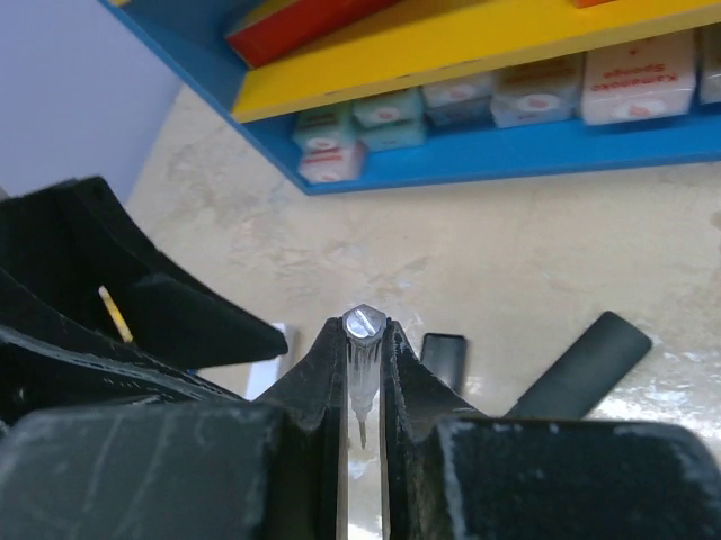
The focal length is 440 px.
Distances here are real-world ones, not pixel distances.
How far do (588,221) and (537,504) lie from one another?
0.38 m

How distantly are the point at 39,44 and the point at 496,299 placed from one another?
2.465 feet

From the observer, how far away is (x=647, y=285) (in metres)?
0.32

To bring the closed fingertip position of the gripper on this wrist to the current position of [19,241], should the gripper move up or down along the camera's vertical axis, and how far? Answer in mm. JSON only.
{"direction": "up", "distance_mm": 32}

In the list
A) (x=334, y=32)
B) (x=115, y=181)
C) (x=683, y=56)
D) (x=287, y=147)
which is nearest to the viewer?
(x=683, y=56)

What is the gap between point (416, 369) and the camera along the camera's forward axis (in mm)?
103

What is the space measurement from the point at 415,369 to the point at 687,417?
27.3cm

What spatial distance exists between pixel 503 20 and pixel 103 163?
689mm

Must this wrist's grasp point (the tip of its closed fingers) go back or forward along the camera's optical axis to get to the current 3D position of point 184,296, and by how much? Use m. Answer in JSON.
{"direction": "forward", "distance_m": 0.050}

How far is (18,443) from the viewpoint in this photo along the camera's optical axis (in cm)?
3.3

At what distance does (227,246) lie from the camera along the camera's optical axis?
569 mm

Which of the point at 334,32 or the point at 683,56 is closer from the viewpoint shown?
the point at 683,56

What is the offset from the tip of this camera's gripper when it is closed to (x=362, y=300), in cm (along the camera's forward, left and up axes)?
(28.8, 0.6, -0.6)

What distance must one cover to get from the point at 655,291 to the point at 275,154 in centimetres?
37.2

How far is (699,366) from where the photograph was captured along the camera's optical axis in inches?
11.39

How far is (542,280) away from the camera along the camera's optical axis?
36.2 cm

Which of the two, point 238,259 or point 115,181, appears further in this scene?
point 115,181

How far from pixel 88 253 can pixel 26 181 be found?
1.963 feet

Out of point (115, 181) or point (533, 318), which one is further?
point (115, 181)

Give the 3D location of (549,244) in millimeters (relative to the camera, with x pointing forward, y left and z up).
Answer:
(371, -151, 27)

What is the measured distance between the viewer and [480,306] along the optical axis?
37.7 centimetres

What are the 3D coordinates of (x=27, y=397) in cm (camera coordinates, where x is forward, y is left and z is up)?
(15.8, 12.3, -4.4)

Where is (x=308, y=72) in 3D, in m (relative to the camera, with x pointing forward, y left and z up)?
(0.388, 0.054, 0.180)

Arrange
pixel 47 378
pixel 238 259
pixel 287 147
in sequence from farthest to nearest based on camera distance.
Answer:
pixel 238 259 > pixel 287 147 > pixel 47 378

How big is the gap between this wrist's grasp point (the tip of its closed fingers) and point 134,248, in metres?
0.12

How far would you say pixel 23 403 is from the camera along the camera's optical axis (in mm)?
157

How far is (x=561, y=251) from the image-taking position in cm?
36.4
